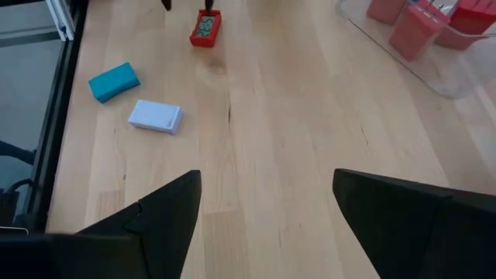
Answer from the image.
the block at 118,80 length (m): 0.06
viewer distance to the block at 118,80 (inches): 14
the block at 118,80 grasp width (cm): 4
